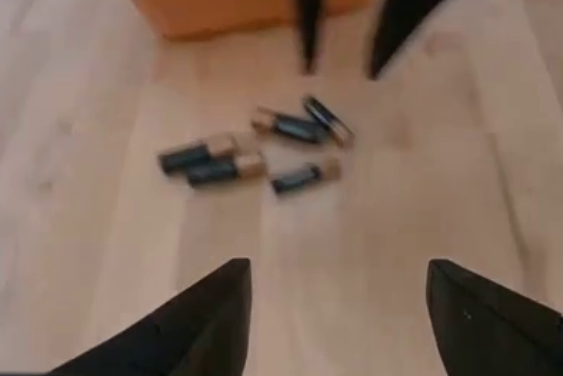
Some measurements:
After going 100 millimetres forward, am I still short of the small battery at 323,170?

yes

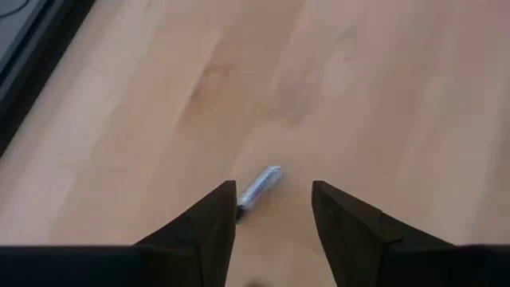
After going 99 millimetres forward, am I still short of the small battery?

no

